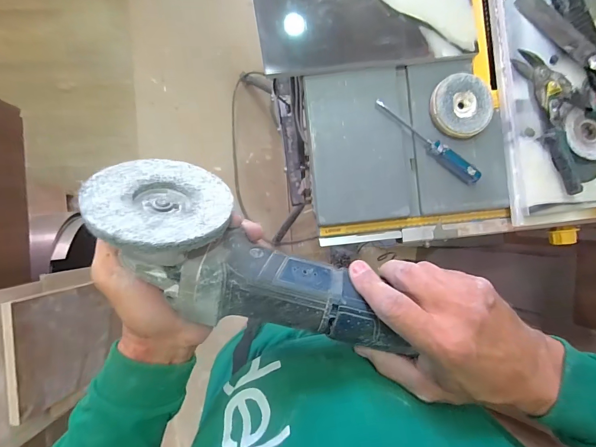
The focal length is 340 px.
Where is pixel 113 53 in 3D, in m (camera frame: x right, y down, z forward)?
(-0.768, -0.711, 1.466)

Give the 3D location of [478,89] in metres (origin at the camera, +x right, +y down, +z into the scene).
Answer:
(0.294, -0.217, 0.537)

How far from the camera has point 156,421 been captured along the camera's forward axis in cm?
29.8

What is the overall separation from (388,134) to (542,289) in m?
0.783

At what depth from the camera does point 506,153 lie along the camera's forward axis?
1.820ft

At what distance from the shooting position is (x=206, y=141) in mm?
1414

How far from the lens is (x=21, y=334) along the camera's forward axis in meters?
0.673

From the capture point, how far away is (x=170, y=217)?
0.775 feet

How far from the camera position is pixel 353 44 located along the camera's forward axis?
1.764ft

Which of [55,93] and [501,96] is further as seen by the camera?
[55,93]

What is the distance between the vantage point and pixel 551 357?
0.811ft

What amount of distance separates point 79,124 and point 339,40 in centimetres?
110.4

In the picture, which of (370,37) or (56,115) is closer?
(370,37)

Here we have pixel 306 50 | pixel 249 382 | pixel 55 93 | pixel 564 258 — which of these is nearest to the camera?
pixel 249 382

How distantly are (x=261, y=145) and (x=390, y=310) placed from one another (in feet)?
4.142

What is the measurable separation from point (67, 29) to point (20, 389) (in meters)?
1.444

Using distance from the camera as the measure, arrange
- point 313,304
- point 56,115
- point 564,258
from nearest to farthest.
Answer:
point 313,304 < point 564,258 < point 56,115

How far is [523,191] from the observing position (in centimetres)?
53.7

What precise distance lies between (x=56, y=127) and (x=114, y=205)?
126.2cm

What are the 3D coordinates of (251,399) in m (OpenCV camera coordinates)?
(-0.040, 0.153, 0.299)

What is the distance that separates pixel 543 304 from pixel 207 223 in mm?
1096

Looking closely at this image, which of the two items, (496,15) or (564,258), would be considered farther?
(564,258)

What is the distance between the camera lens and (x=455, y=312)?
237mm
